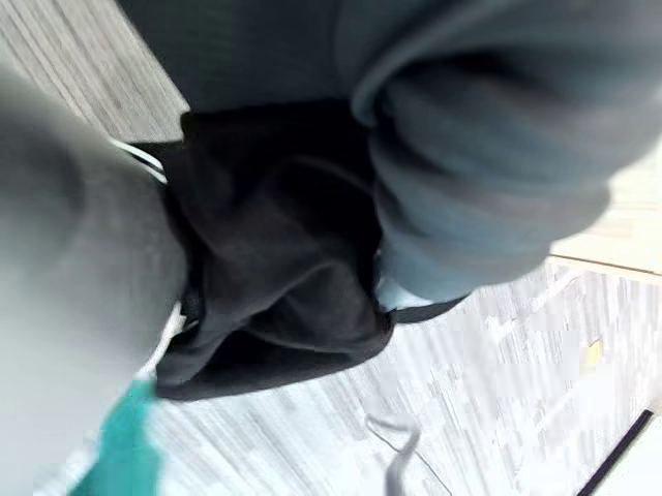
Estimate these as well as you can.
**What's the distance from my viewpoint to the point at (x=24, y=107)? (in cm) Format: JSON**
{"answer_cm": 9.8}

**Distance to the point at (x=36, y=129) exceeds distance to the point at (x=381, y=73) by how much? (in cm) Format: JSON**
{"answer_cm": 3.1}

**Find the difference in distance from the camera, the point at (x=70, y=304) versus the point at (x=481, y=126). (in cm) Format: JSON**
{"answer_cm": 4.5}

**Let me know the depth of the point at (x=604, y=123). (in cm) Format: JSON**
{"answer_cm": 6.2}

**How far from the camera would you say the point at (x=560, y=25) is? (in cm) Format: JSON**
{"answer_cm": 5.1}

